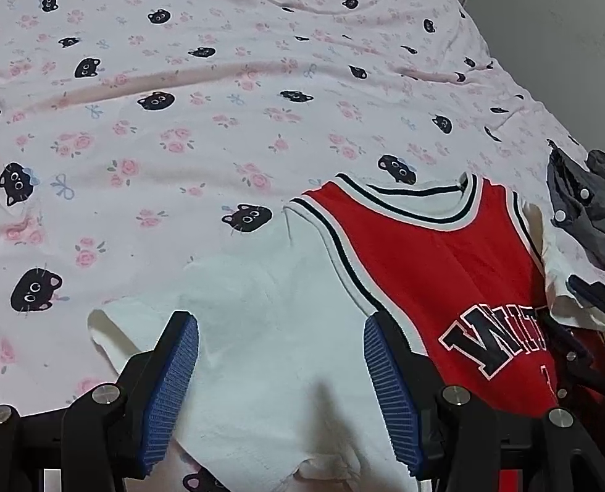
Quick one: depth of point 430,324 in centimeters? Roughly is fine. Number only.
20
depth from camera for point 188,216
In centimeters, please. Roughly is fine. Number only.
22
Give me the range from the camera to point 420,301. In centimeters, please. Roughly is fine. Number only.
21
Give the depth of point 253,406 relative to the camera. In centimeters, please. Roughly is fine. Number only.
15
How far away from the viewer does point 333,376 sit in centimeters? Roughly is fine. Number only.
17
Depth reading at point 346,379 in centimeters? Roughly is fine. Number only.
17
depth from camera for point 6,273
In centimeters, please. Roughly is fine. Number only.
16
